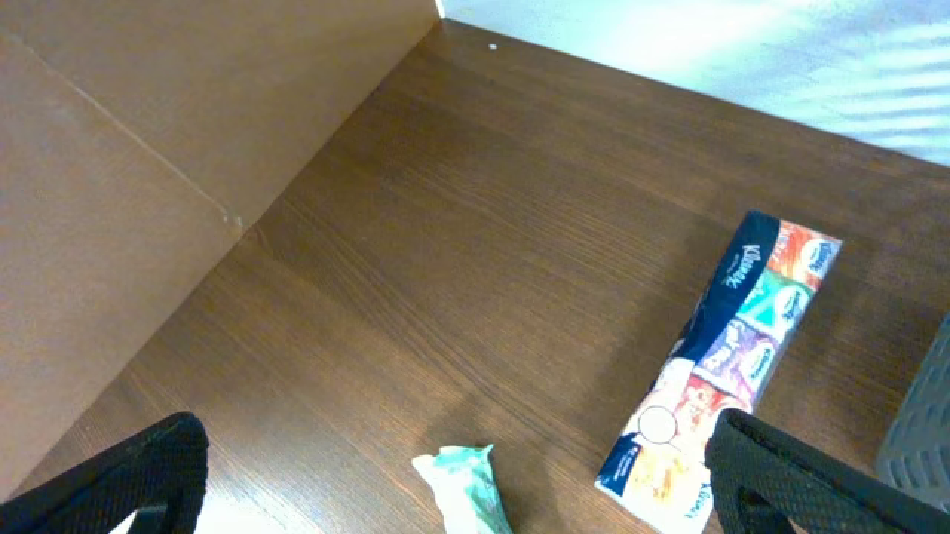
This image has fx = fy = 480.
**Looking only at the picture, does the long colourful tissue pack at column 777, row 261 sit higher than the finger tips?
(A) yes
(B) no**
A

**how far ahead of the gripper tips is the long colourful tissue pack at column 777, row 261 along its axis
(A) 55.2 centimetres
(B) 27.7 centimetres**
B

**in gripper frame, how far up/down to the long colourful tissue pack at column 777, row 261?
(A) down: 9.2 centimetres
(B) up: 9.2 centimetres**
A

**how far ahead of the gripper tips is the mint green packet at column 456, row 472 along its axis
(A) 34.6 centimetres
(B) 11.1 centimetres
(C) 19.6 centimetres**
C

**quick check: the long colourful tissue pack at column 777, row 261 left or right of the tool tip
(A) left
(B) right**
B

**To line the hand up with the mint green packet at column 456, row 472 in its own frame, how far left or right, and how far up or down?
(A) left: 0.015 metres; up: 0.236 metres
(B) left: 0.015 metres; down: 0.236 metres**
B

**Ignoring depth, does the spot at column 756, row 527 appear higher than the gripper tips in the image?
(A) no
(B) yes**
A

